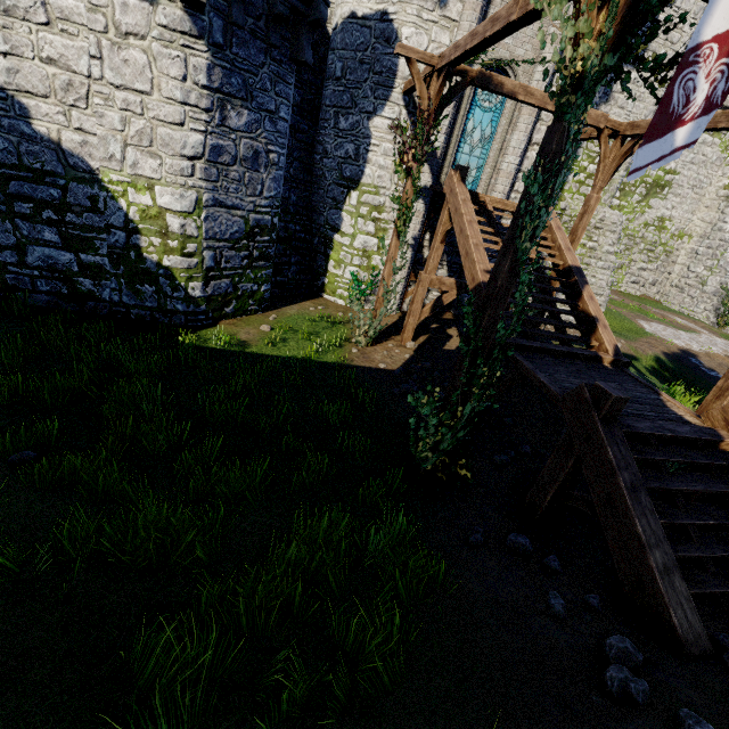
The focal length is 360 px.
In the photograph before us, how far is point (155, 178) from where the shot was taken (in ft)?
28.7

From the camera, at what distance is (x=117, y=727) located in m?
2.27

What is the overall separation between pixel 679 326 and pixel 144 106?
29249 millimetres

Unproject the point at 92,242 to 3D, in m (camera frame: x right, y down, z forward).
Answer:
(-6.84, -3.08, 9.17)

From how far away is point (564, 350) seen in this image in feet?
25.8

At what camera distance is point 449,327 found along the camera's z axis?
575 inches

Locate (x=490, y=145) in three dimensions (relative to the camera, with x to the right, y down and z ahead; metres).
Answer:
(4.62, -8.05, 13.38)

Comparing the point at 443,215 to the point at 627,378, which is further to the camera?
the point at 443,215

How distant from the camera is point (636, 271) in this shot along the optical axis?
29.2m

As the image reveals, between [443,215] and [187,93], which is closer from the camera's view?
[187,93]

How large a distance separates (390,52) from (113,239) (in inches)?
401

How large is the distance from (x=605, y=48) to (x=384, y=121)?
995cm

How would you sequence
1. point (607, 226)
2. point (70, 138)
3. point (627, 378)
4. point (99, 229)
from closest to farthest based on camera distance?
point (627, 378)
point (70, 138)
point (99, 229)
point (607, 226)

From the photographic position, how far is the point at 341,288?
49.7 feet

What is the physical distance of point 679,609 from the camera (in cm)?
391

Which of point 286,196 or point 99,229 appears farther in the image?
point 286,196

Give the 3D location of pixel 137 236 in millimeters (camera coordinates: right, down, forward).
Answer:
(-5777, -3257, 9266)

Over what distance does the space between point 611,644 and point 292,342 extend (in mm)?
9567

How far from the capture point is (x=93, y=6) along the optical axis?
7.21 meters

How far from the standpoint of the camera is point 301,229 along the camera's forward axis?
14.7 m

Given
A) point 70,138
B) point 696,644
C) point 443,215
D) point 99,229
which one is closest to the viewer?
point 696,644

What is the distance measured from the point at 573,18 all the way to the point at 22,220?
11.5 m

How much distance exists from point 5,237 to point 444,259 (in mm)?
13553
